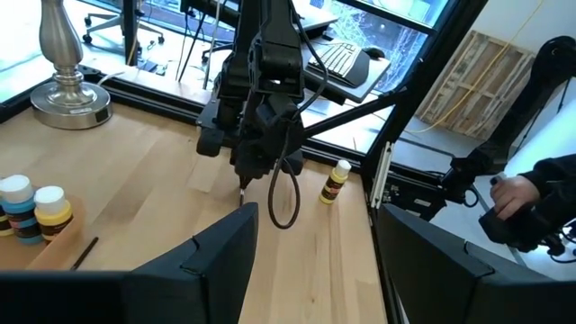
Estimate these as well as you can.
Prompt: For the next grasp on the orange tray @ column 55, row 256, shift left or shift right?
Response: Pretty sure it's left.

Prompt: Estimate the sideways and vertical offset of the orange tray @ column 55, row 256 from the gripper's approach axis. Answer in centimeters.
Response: It's 29.6 cm to the left and 16.7 cm down in the gripper's frame.

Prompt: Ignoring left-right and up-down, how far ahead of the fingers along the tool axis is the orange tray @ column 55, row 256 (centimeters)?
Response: 19.3 cm along the approach axis.

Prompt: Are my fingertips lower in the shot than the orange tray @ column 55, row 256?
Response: No.

